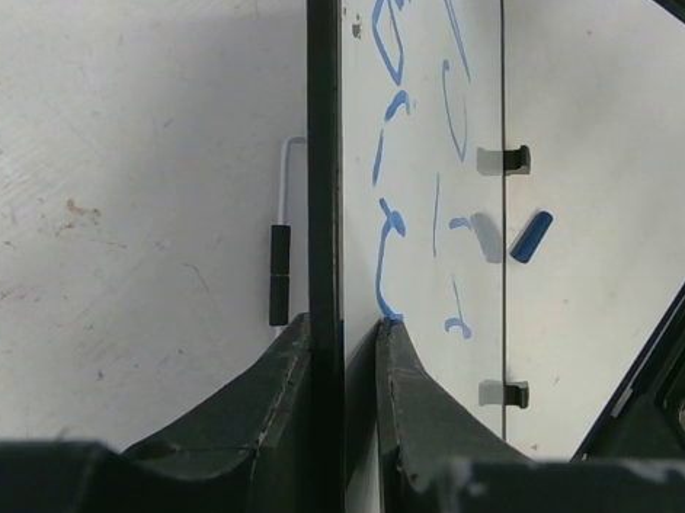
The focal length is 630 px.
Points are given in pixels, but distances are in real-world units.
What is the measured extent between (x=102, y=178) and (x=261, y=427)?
240 millimetres

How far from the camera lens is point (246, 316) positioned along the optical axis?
0.329m

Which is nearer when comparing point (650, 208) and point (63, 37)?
point (63, 37)

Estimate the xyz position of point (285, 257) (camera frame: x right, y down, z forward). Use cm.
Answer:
(-3.0, 0.1, 33.7)

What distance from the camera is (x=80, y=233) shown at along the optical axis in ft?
0.952

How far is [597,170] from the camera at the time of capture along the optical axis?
0.465 m

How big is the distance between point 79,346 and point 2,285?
0.042 metres

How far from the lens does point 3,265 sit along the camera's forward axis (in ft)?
0.901

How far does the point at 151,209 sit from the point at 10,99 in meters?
0.075

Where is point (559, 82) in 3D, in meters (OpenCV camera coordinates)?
(0.155, -0.125, 0.443)

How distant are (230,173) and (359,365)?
218 mm

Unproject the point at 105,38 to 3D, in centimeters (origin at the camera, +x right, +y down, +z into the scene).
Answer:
(-10.9, -10.0, 29.4)

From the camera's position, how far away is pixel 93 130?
0.957ft

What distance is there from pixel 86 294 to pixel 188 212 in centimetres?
6.1

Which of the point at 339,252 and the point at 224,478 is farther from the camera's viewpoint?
the point at 339,252

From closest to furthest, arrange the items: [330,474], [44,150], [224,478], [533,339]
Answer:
1. [224,478]
2. [330,474]
3. [44,150]
4. [533,339]

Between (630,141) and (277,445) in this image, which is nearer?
(277,445)

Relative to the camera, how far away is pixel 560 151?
44.5 centimetres

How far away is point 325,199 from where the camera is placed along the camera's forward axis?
0.116m

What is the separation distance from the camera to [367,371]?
12.9 centimetres

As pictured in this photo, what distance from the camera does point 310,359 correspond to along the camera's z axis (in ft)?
0.377

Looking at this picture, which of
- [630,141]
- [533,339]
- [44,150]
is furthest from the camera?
[630,141]

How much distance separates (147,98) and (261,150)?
0.061 metres
